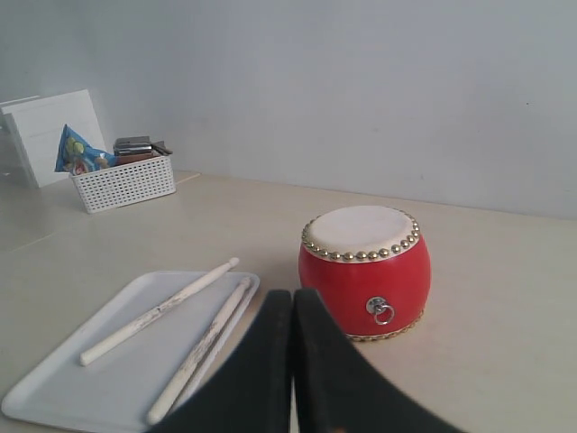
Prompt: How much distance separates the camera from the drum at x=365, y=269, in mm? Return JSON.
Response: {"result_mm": 411}

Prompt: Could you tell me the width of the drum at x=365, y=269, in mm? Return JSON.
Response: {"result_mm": 132}

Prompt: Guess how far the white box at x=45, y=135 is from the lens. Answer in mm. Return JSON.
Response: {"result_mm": 1320}

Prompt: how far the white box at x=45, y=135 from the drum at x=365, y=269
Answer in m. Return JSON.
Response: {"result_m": 1.226}

